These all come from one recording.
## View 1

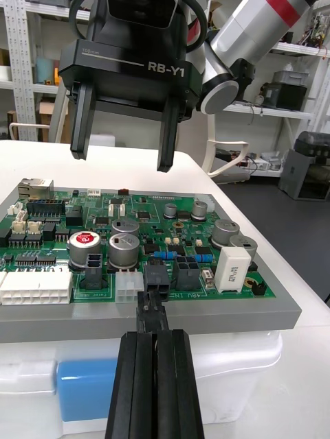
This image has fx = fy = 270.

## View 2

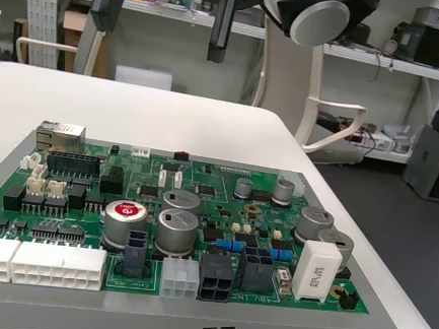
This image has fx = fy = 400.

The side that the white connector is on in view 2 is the left.
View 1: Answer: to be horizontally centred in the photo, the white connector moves right.
